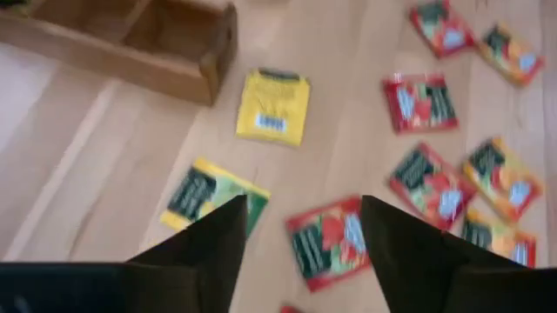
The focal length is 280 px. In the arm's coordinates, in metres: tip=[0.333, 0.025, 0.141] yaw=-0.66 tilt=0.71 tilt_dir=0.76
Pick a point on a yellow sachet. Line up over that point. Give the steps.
Yellow sachet: pixel (275, 96)
Going straight down, the gripper lands at: (272, 238)
Offset right in the image ≈ 0.001 m
Offset up in the image ≈ 0.139 m
Image right, in the arm's axes = (cos(yaw), sin(yaw)) = (cos(-0.66), sin(-0.66)) = (0.790, -0.613)
Image up, in the arm's axes = (-sin(yaw), cos(yaw)) = (0.613, 0.790)
Move = offset right · image right + offset up · image up = 0.001 · (0.790, -0.613) + 0.139 · (0.613, 0.790) = (0.086, 0.109) m
Goal = tip + move = (0.333, 0.025) + (0.086, 0.109) = (0.419, 0.134) m
Distance to move = √(0.086² + 0.109²) = 0.139 m
Lined up already (within 0.02 m)? 0.139 ≥ 0.02, so no
